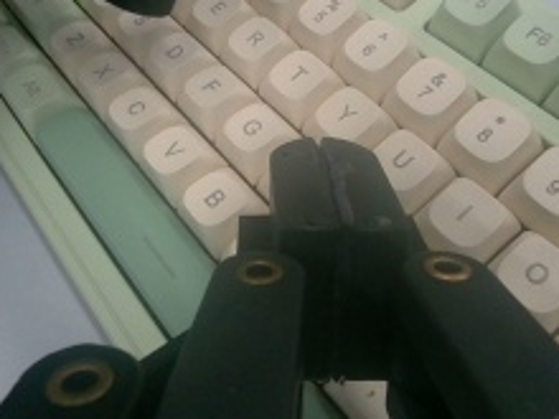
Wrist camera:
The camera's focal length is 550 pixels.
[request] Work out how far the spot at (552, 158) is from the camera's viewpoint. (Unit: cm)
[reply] 11.8 cm
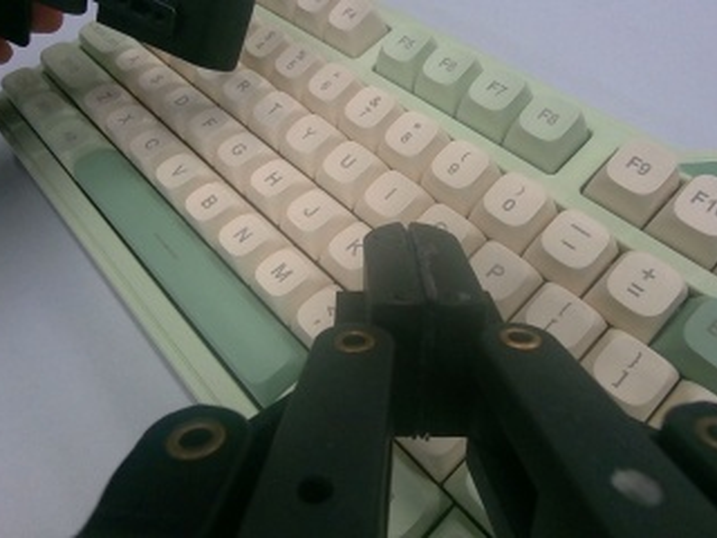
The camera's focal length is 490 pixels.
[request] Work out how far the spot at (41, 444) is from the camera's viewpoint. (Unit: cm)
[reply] 15.3 cm
